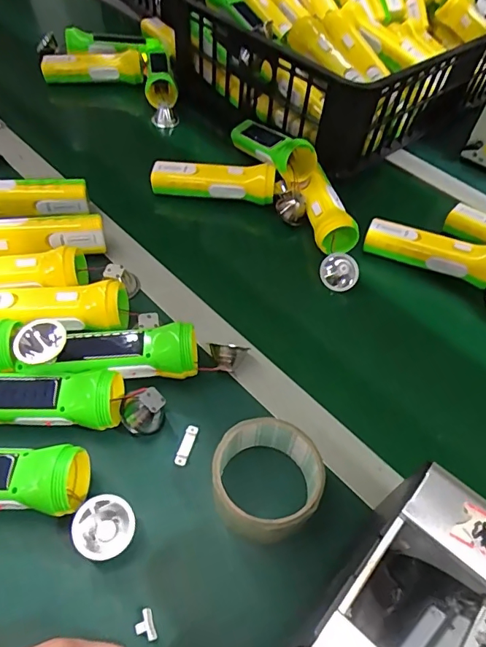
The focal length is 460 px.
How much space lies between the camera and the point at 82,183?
563 millimetres

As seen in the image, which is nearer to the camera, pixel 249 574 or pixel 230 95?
pixel 249 574

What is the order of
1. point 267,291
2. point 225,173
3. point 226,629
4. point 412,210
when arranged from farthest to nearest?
point 412,210 → point 267,291 → point 225,173 → point 226,629

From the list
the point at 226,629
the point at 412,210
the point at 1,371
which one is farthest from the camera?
the point at 412,210

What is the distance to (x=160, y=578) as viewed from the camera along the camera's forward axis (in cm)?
35.5

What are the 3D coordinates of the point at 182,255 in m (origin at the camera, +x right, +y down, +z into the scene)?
(-0.091, -0.103, 0.701)

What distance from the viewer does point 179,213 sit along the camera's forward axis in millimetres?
639

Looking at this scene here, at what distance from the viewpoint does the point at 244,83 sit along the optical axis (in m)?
0.700

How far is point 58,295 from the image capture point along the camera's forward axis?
45.9 cm

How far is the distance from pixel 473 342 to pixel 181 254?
0.435m

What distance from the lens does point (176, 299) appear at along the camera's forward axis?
0.630m

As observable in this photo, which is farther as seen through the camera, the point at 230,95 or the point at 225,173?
the point at 230,95

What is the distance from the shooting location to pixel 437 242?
1.839 feet

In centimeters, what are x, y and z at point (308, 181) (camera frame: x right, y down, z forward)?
(8.7, -18.9, 61.5)

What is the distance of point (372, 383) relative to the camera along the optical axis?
2.464 feet

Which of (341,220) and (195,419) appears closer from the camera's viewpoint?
(195,419)

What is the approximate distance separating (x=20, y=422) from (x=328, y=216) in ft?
1.315

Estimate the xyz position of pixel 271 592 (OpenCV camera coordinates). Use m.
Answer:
(0.022, 0.203, 0.348)

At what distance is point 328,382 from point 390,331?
0.158 m

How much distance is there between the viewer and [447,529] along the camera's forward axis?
0.246m

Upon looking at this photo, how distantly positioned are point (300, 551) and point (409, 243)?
0.378 meters

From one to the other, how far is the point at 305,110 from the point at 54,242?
0.386 meters

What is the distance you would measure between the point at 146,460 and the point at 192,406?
65 millimetres
